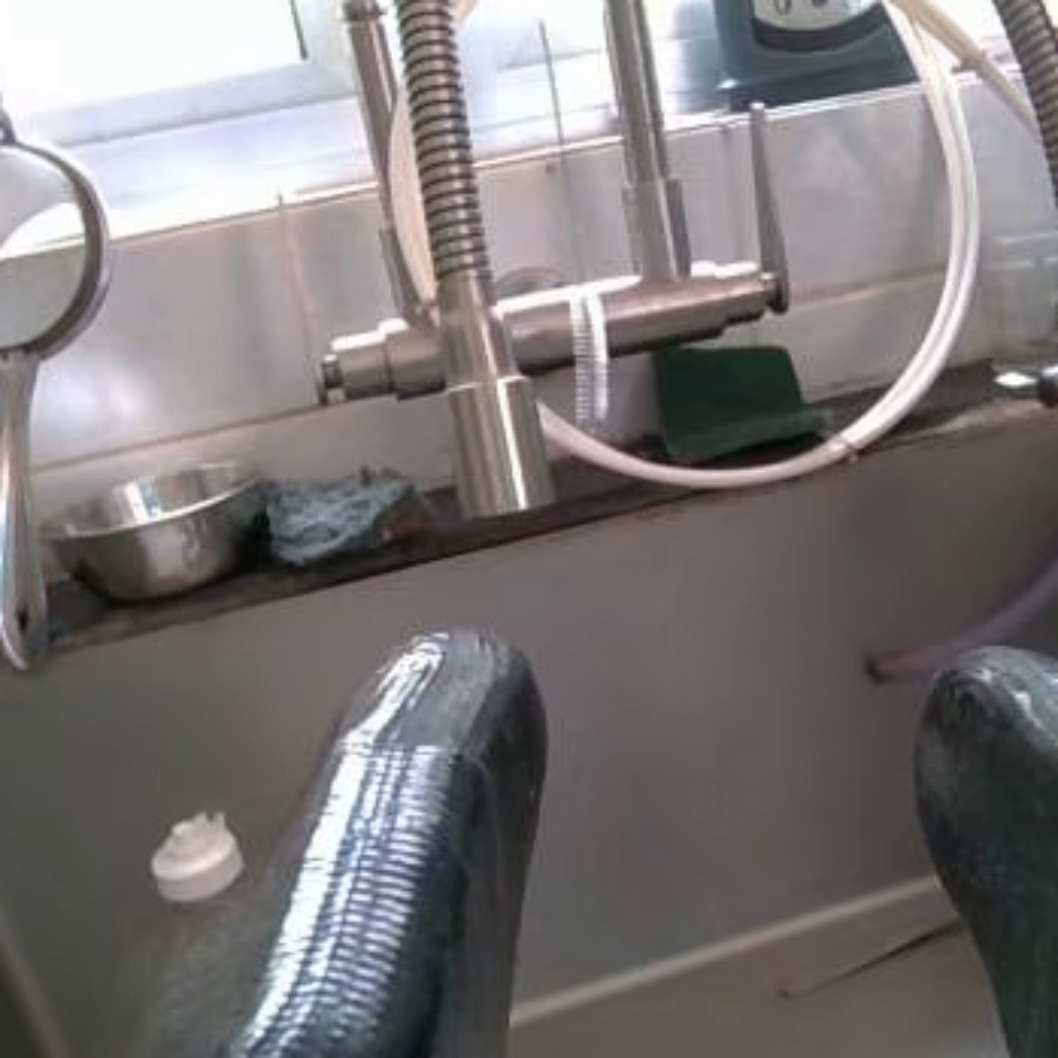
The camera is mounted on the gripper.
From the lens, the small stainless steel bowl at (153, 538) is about 453 millimetres away.
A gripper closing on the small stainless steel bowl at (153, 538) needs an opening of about 76 millimetres.
